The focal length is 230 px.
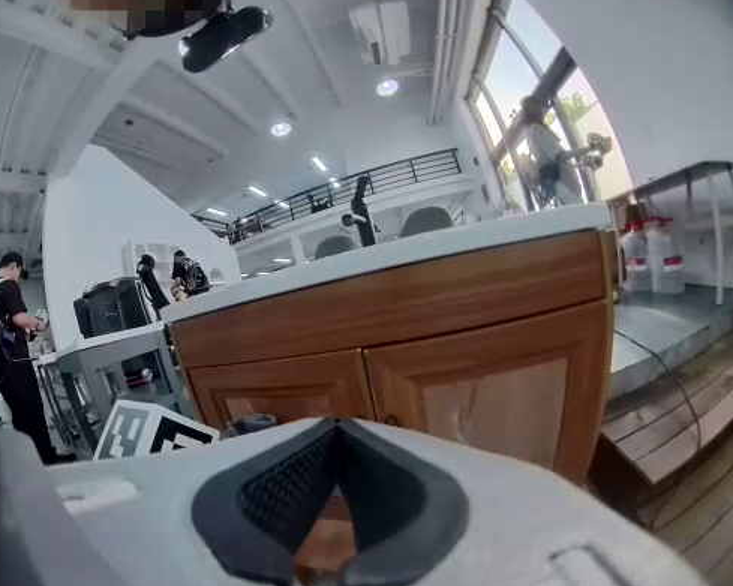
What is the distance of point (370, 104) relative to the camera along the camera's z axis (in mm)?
4921

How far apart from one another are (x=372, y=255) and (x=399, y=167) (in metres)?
6.673

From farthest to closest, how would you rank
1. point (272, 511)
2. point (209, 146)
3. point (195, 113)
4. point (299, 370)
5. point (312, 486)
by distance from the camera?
point (209, 146), point (195, 113), point (299, 370), point (312, 486), point (272, 511)

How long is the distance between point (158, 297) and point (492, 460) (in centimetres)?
232.8

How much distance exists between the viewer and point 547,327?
202 millimetres

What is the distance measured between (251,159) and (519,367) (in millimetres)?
6822

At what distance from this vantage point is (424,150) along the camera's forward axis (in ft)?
18.545

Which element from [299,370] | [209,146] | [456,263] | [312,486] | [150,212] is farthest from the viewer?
[209,146]

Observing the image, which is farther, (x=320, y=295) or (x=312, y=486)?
(x=320, y=295)

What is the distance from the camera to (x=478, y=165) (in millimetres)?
4852

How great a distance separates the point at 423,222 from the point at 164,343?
1.480m

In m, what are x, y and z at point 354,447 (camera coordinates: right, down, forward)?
(-0.004, 0.067, 0.087)

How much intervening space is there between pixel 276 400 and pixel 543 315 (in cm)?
32.4

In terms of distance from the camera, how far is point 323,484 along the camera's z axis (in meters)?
0.083

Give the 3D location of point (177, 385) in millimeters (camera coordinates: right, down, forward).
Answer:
(-855, 422, 780)

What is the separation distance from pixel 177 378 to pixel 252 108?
5796 millimetres

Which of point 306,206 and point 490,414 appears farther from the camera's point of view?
point 306,206

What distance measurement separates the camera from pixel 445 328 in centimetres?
22.0

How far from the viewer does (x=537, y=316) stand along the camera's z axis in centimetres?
20.5

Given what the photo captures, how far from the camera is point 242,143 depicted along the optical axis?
4635 mm

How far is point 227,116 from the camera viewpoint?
12.399 ft

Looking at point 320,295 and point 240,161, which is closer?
point 320,295

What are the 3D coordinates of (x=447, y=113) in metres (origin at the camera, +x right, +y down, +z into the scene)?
(2.281, -4.849, 5.194)
